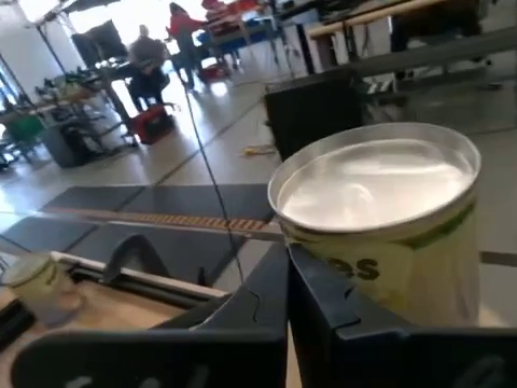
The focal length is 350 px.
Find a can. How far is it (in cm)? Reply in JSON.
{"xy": [44, 289], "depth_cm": 48.7}
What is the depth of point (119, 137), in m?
4.872
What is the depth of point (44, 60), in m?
4.912
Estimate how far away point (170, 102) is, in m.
5.047
